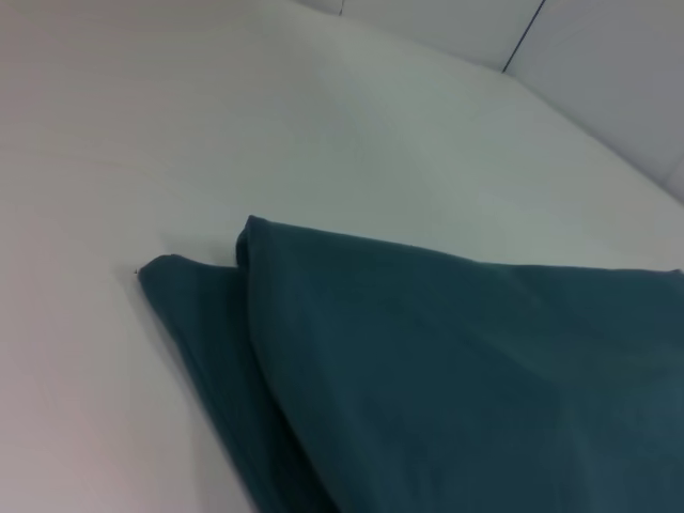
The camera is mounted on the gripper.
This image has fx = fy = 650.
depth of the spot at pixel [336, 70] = 75 cm
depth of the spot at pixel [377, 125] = 65 cm
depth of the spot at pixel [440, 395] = 31 cm
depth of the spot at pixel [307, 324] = 29 cm
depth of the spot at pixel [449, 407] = 31 cm
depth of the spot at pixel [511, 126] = 89 cm
